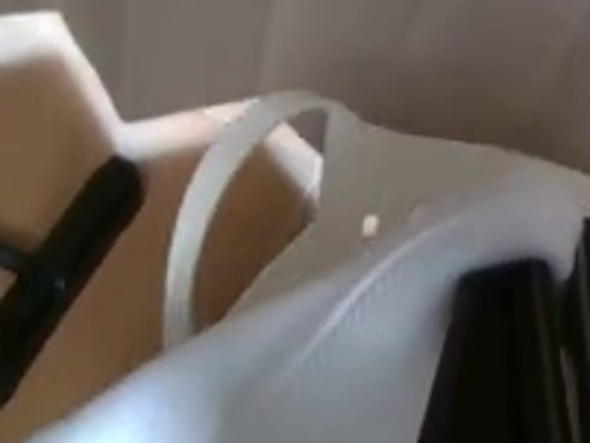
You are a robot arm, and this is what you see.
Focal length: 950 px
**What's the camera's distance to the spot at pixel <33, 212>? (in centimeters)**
81.4

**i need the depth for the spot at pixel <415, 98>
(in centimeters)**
75.6

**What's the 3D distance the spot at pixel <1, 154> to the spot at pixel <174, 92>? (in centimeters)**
14.9

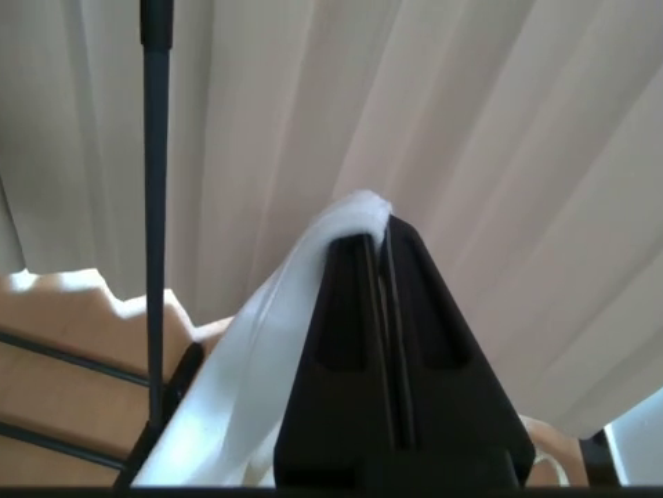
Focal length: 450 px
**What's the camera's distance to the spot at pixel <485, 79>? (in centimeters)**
62.8

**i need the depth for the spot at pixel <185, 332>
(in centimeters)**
106.2

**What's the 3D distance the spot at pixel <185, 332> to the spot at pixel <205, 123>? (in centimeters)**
53.3

